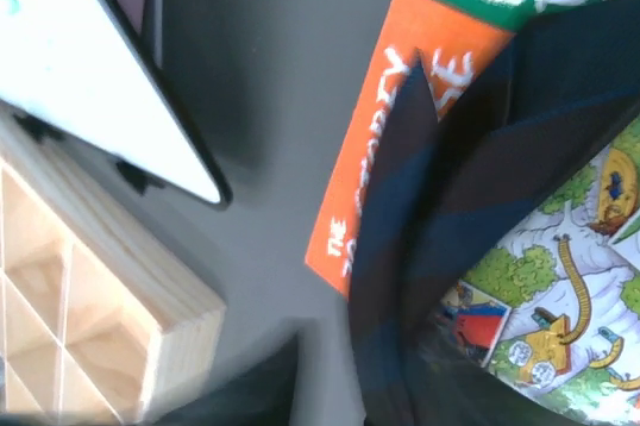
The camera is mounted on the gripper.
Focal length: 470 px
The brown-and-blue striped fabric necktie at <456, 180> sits 6 centimeters from the gripper's fingertips.
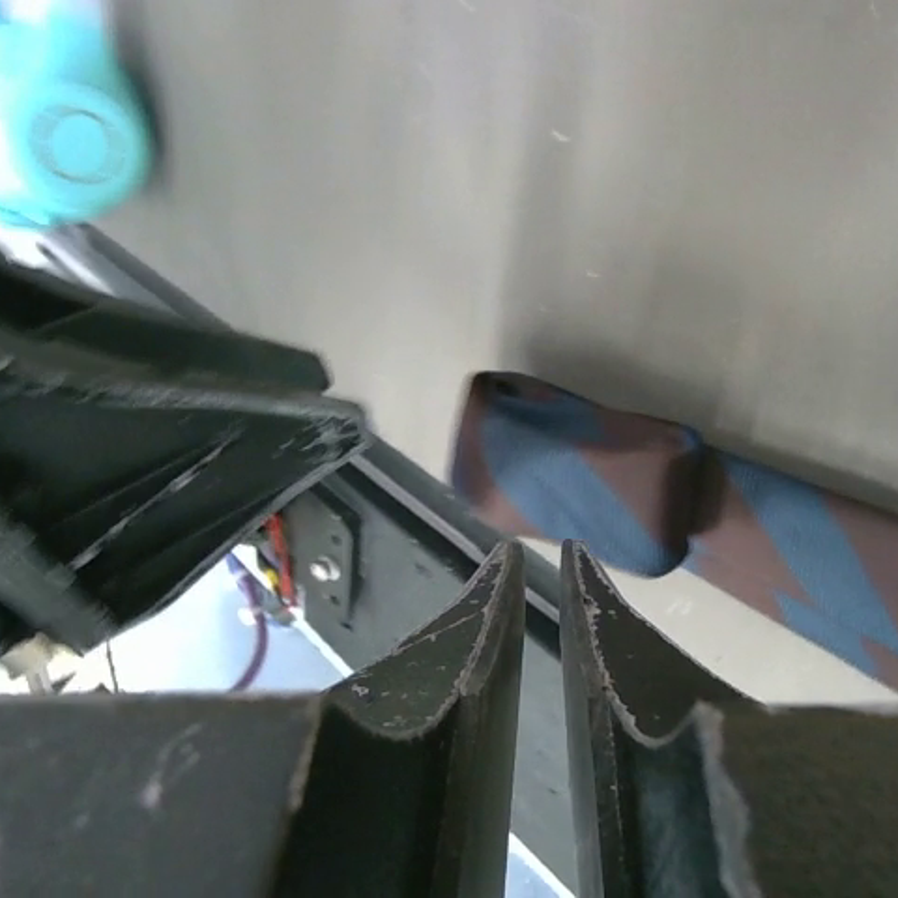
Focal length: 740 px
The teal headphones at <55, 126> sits 33 centimeters from the gripper's fingertips.
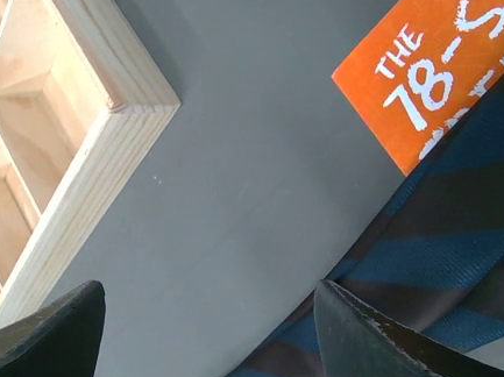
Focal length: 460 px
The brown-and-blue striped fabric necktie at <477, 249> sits 9 centimeters from the gripper's fingertips.
